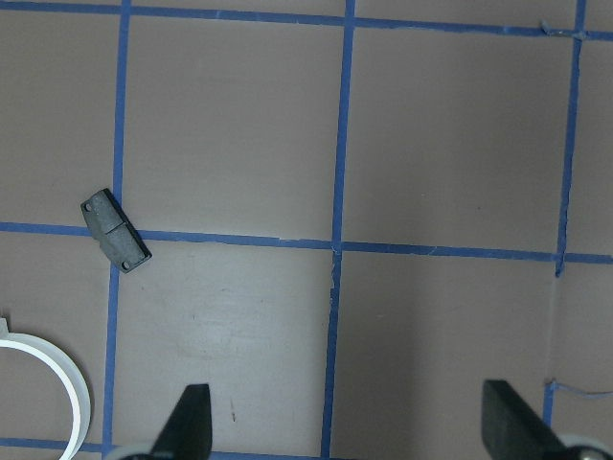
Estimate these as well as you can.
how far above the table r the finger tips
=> The drop is 0.32 m.
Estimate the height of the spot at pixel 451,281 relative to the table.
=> It's 0.00 m up.
